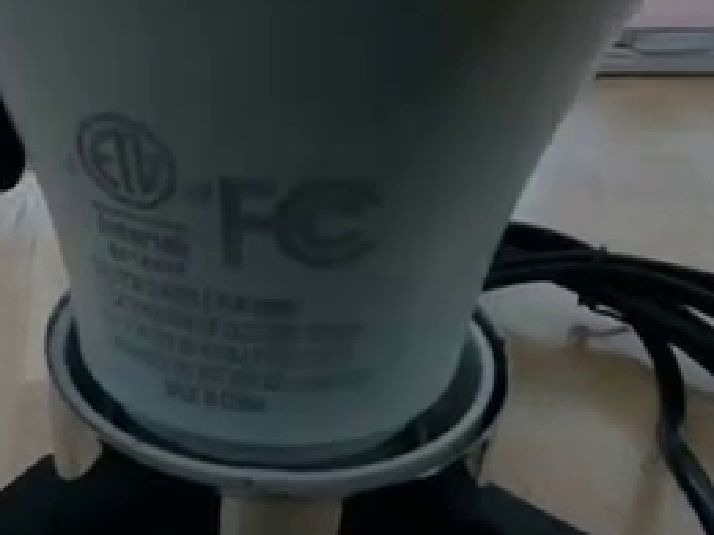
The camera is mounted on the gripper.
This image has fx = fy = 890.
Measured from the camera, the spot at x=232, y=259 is 6.5 centimetres away.
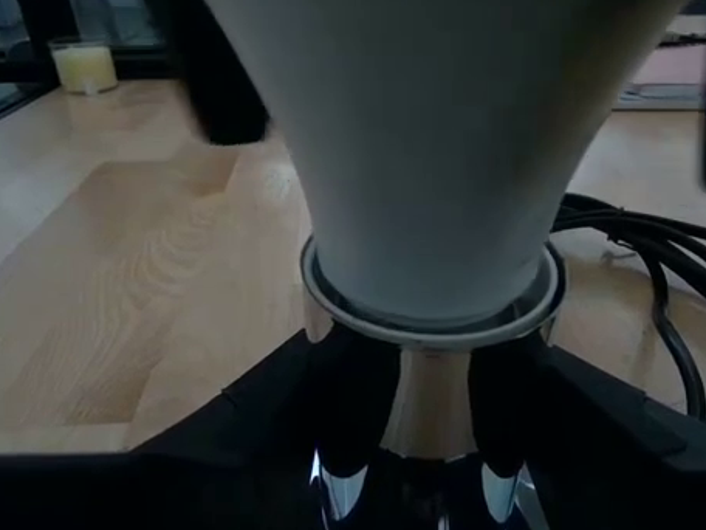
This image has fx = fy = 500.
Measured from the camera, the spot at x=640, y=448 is 5.6 centimetres away.
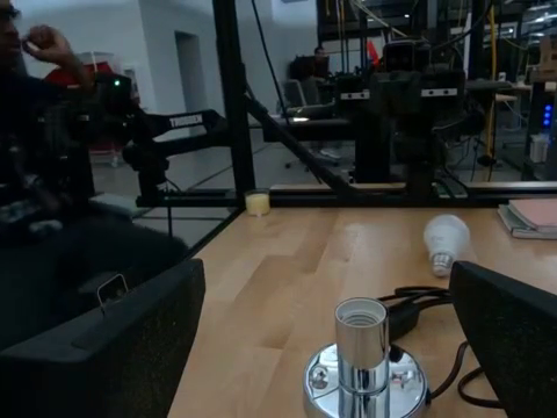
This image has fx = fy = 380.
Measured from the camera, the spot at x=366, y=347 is 28.7 centimetres away.
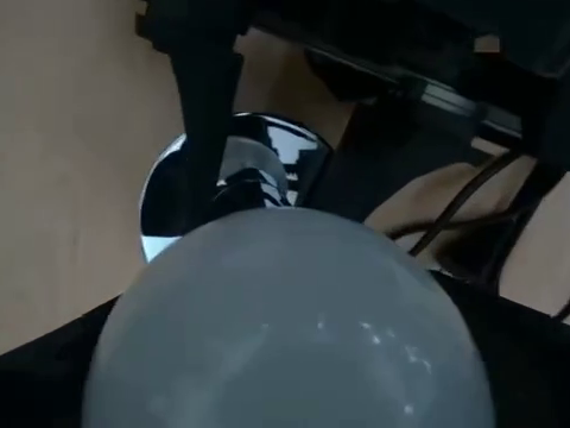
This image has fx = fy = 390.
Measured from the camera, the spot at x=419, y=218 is 23.5 centimetres away.
